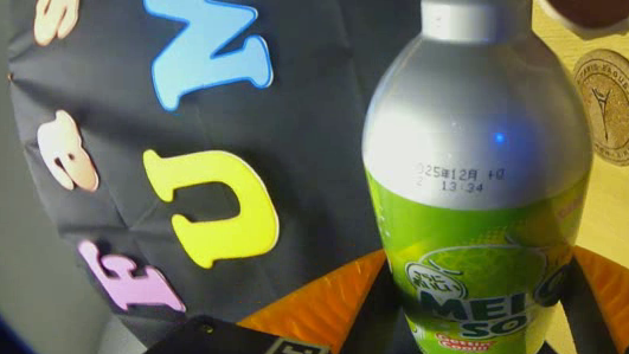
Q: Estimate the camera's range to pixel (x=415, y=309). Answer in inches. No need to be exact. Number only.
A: 5
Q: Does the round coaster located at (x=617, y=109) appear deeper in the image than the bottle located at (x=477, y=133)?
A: Yes.
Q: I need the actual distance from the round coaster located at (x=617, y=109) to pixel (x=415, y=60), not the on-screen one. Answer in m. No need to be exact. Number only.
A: 0.25
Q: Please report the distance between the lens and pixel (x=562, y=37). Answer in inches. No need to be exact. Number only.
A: 10
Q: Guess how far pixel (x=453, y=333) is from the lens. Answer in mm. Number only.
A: 122
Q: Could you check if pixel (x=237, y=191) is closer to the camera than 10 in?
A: No.
